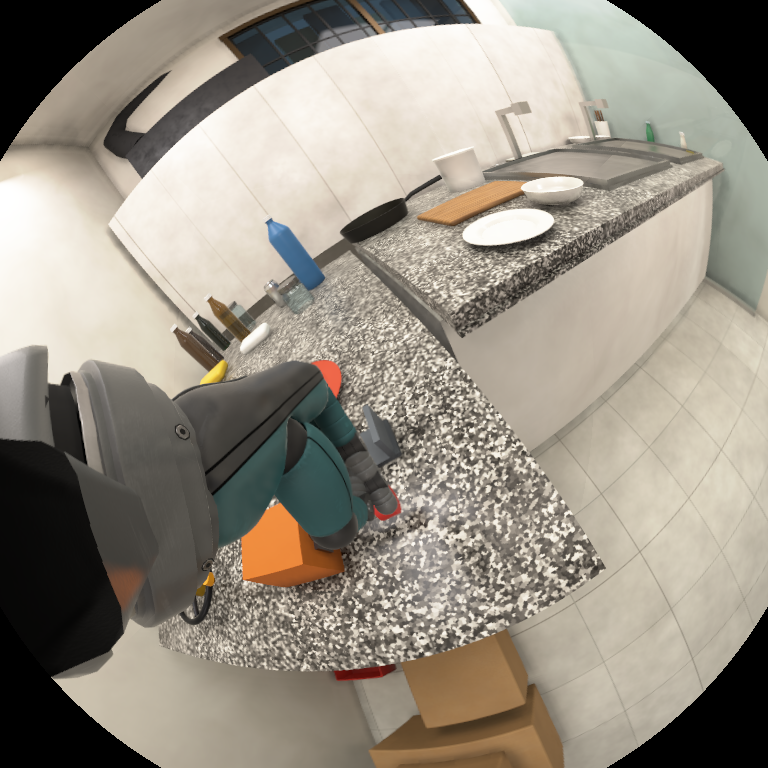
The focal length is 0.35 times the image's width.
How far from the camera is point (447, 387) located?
35.3 cm

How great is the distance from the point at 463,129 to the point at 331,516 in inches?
63.57

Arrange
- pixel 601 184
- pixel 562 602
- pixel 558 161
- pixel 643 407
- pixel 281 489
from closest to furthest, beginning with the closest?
pixel 281 489, pixel 601 184, pixel 562 602, pixel 558 161, pixel 643 407

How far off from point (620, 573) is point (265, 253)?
1961mm

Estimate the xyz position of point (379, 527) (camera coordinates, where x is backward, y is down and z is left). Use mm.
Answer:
(-271, 161, 5)

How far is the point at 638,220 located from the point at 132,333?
167.9cm

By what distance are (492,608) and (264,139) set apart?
151.3 cm

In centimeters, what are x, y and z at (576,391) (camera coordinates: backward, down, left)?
(-78.9, 2.7, -69.2)

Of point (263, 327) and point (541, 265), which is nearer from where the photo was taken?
point (541, 265)

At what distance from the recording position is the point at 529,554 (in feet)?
0.593

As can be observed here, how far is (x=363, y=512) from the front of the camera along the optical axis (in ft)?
0.406

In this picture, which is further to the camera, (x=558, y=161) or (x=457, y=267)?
(x=558, y=161)

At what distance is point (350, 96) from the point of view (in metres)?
0.688

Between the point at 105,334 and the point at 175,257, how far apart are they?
1.737 feet

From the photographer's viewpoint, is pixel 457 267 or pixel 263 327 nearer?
pixel 457 267

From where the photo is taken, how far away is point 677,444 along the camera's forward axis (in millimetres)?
596

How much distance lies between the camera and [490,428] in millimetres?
284

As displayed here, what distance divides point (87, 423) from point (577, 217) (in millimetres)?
669

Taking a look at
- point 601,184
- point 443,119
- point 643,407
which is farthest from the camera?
point 443,119

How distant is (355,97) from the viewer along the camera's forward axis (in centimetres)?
69.6

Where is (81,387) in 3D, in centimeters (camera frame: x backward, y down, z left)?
(-2.6, 0.1, 5.6)

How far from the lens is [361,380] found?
0.453 meters

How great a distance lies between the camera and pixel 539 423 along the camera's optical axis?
2.709 ft
